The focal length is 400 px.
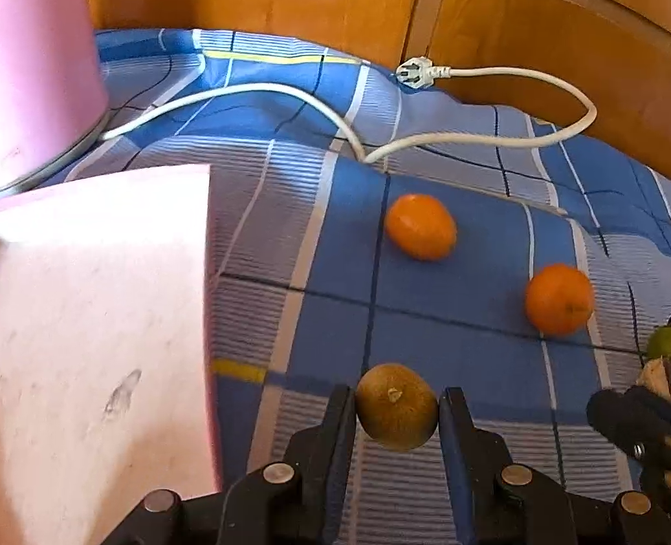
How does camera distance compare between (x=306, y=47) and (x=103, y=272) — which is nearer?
(x=103, y=272)

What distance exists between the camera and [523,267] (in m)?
0.215

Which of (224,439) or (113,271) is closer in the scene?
(224,439)

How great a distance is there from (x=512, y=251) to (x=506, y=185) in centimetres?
8.0

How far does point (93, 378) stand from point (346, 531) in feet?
0.399

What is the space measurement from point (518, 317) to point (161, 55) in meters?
0.398

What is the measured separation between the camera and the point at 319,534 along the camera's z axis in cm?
6.4

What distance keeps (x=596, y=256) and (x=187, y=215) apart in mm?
259

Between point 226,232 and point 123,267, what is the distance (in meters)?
0.060

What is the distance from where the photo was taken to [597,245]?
9.57 inches

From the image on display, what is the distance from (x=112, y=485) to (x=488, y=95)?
0.423m

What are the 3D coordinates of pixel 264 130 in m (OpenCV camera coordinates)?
(-0.049, -0.094, 0.250)

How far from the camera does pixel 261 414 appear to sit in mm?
149

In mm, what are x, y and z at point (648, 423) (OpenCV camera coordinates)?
(108, 53, 99)

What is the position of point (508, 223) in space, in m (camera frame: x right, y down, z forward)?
(0.107, -0.032, 0.230)

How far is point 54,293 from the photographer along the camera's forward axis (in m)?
0.171

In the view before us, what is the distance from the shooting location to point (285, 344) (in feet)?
0.563

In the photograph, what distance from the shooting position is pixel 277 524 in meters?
0.066

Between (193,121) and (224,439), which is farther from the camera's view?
(193,121)

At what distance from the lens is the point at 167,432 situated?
136 millimetres

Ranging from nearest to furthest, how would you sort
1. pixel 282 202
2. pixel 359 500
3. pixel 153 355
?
pixel 359 500, pixel 153 355, pixel 282 202

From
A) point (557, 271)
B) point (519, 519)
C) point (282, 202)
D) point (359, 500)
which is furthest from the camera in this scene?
point (282, 202)

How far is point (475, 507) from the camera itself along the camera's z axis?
6.5 centimetres
